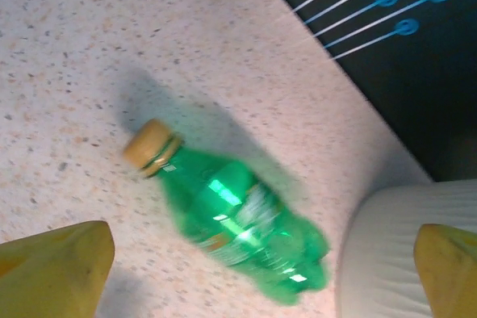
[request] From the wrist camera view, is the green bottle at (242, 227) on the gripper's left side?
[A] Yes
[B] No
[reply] [A]
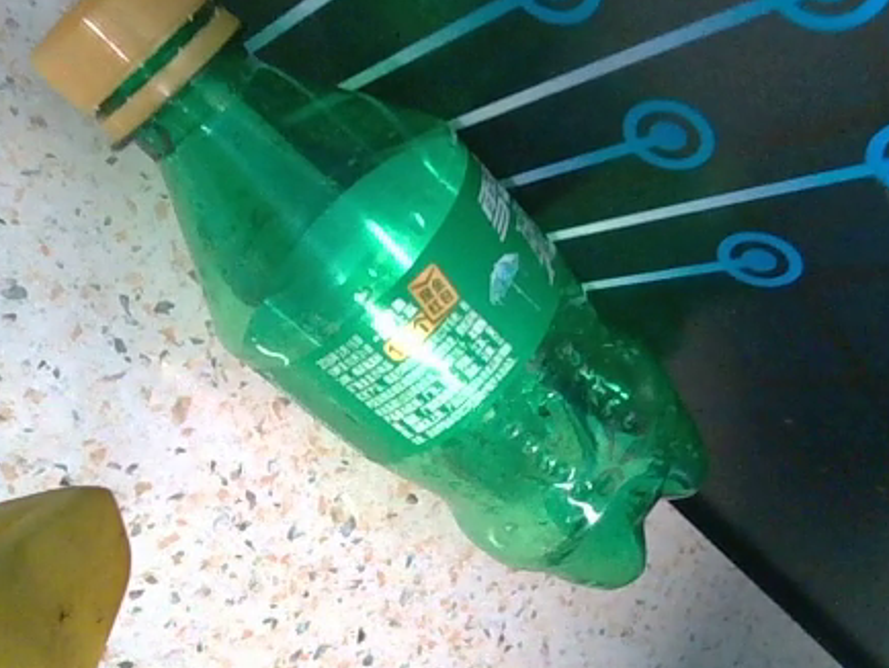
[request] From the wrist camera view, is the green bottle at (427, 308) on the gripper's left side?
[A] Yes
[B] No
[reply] [A]
